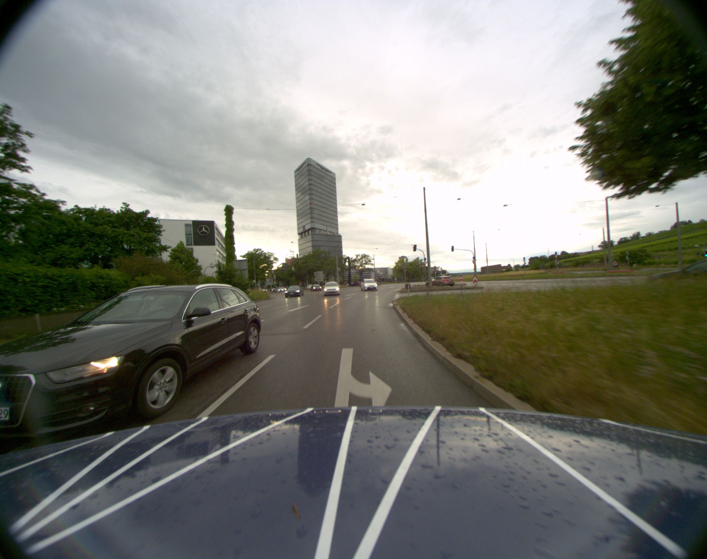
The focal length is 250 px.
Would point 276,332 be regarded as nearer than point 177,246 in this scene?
Yes

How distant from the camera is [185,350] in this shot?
341 cm

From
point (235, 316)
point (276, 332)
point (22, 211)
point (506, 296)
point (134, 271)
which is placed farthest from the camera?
point (134, 271)

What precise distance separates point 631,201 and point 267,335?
10.4 metres

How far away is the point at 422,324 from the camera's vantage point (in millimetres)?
7592

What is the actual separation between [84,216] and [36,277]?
27.2 m

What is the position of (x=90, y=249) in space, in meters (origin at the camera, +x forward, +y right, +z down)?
(26.18, -27.85, -3.45)

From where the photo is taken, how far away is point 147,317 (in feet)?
15.0

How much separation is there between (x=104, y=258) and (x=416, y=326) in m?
36.0

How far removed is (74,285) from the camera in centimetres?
1297

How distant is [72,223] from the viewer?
13.2 meters

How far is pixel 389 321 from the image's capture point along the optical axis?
9.61 meters

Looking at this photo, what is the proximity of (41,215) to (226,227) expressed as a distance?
19.2 m

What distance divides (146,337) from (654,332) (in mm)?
6726

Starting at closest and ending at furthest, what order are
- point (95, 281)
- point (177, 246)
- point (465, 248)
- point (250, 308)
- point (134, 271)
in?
point (250, 308) → point (95, 281) → point (134, 271) → point (465, 248) → point (177, 246)

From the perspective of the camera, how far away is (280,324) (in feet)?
32.8

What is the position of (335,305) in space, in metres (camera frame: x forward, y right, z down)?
(16.08, -1.24, 1.52)

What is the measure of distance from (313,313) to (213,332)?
924cm

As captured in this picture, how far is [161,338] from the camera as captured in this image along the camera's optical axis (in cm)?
321

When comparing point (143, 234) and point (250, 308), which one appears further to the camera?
point (143, 234)

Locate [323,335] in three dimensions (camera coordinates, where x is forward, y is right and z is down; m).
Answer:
(7.77, -0.99, 1.65)

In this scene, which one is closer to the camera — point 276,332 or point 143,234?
point 276,332

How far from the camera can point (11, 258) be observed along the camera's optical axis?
1175 centimetres
